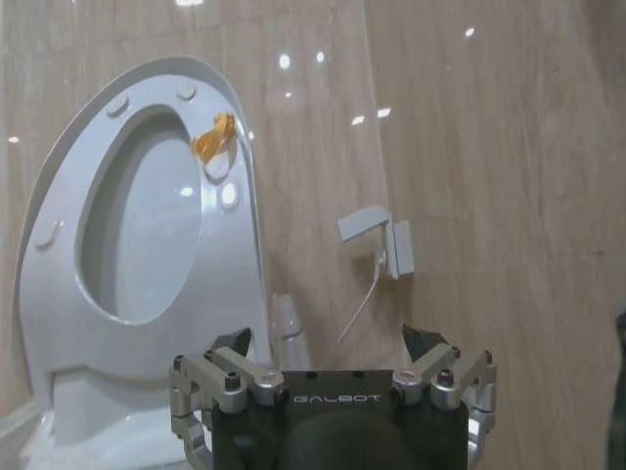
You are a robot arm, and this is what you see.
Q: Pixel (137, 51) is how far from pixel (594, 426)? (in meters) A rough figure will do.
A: about 1.09m
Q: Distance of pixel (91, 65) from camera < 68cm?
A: no
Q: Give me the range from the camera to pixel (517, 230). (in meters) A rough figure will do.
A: about 0.31m
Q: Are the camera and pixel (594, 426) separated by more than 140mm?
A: yes
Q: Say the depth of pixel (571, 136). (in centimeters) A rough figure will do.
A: about 24cm
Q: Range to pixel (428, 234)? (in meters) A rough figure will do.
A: about 0.55m
